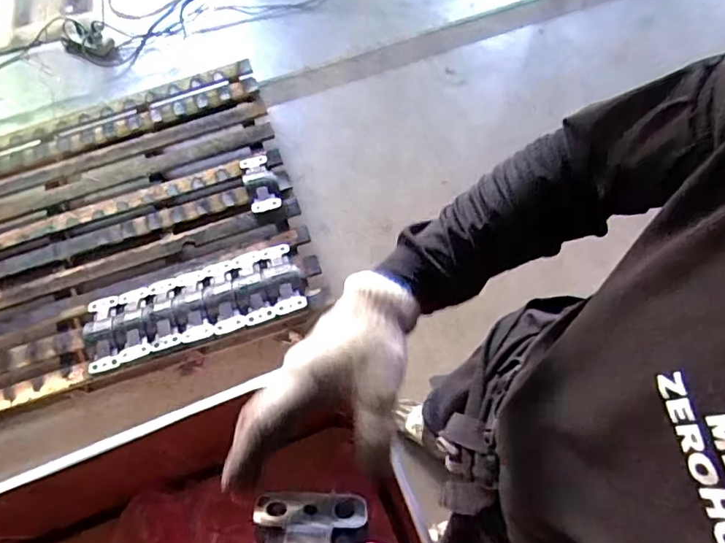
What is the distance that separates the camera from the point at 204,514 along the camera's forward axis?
3.499ft

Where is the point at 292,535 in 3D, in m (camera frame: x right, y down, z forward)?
(-0.048, 0.180, 0.353)

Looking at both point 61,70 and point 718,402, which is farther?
point 61,70

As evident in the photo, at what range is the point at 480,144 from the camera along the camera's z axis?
151.0 cm

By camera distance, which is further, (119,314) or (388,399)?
(119,314)

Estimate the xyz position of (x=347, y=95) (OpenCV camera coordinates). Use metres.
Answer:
(-0.047, -0.509, 1.493)

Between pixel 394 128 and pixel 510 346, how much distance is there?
1.061m

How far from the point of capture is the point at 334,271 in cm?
135.6

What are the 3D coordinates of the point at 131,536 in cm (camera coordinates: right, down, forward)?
(-46.6, 53.3, 101.0)

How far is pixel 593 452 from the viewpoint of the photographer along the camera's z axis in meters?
0.354

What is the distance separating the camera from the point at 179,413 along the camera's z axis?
71.2cm

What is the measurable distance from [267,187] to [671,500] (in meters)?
1.164

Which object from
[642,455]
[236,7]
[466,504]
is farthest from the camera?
[236,7]

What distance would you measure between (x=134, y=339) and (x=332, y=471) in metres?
0.560

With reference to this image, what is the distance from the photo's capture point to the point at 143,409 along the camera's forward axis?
1.363m

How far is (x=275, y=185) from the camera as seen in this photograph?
1.342 metres

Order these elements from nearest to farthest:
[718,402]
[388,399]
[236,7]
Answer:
[718,402]
[388,399]
[236,7]

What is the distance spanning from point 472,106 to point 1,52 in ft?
4.890

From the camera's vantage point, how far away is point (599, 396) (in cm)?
34.3

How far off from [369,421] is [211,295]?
96.7 centimetres

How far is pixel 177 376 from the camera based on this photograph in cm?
135.8

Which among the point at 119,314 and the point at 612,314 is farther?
the point at 119,314

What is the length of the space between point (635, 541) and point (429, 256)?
21.4 cm
